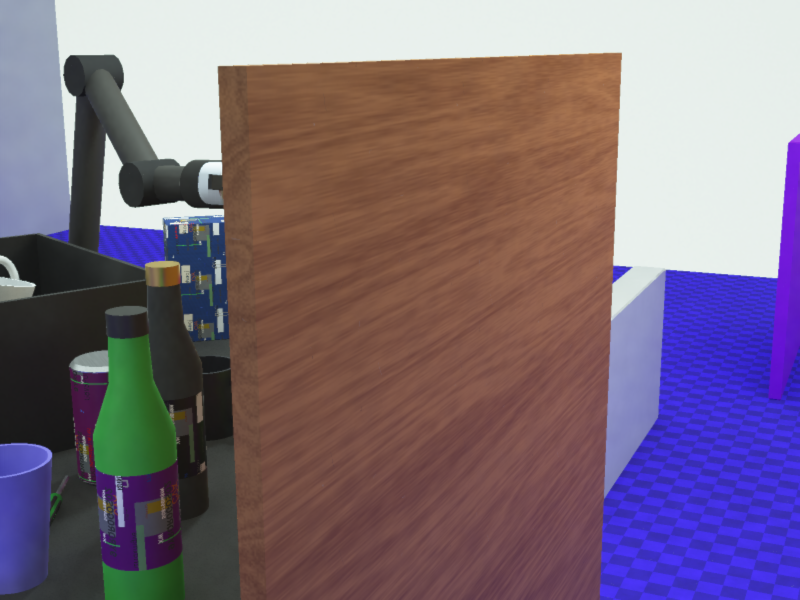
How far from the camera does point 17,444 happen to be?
880 millimetres

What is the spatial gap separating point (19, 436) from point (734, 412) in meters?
2.625

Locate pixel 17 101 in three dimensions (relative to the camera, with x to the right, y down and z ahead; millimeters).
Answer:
(-2200, -1142, 6187)

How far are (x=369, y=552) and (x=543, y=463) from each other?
474 mm

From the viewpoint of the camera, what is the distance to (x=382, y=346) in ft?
2.717

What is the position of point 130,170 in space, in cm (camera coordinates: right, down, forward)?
(-32.6, -15.7, 130.0)

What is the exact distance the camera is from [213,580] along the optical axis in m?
0.864

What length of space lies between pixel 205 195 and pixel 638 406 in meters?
1.990

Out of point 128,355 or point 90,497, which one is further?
point 90,497

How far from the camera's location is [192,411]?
3.146ft

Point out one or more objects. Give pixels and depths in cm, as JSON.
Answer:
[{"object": "bottle", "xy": [137, 471], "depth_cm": 77.8}]

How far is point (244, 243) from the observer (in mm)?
648

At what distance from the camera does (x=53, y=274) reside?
1.440 m

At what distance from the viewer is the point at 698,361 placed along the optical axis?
3.840 m

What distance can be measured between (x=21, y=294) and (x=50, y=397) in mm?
113

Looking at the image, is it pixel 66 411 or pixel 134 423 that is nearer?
pixel 134 423

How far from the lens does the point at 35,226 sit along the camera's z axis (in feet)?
21.040

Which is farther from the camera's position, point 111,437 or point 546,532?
point 546,532
